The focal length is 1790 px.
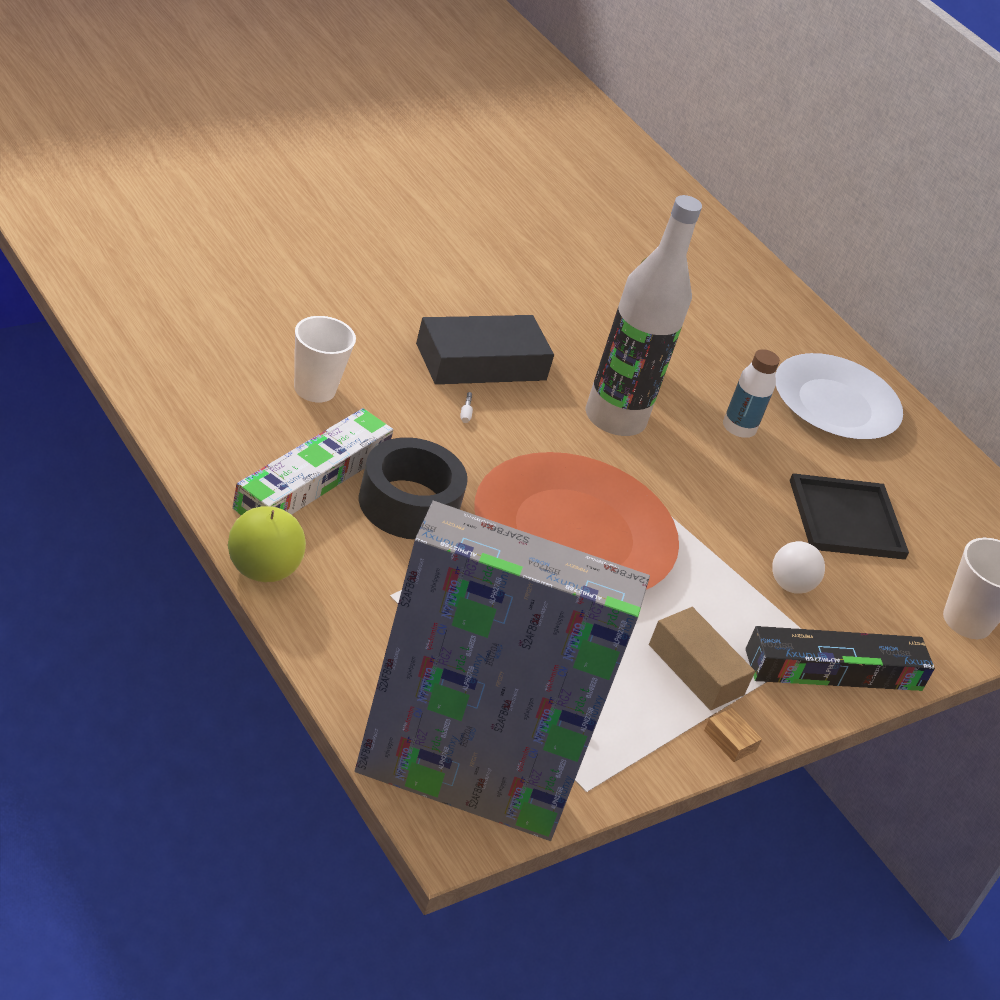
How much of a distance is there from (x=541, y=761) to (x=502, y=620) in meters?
0.162

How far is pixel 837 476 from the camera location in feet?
6.994

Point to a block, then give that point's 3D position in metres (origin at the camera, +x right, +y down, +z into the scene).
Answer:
(733, 734), at (0.229, 0.230, 1.753)

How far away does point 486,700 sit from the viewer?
153.7 centimetres

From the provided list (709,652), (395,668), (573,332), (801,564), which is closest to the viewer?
(395,668)

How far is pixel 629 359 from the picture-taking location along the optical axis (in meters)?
2.027

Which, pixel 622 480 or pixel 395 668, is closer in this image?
pixel 395 668

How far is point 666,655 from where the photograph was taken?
1.825 meters

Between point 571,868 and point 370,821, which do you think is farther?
point 571,868

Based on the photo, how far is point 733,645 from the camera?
1872 millimetres

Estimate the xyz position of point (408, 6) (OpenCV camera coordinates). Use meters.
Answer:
(-0.143, -0.770, 2.785)

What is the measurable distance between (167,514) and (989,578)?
1.318 metres

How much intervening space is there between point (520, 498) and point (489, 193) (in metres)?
0.627

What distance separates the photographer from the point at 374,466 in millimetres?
1885

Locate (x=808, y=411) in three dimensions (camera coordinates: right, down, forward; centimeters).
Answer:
(38.1, -10.9, 220.8)

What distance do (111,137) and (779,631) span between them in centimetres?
111.0

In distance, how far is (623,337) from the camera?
79.43 inches

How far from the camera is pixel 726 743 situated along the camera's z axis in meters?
1.752
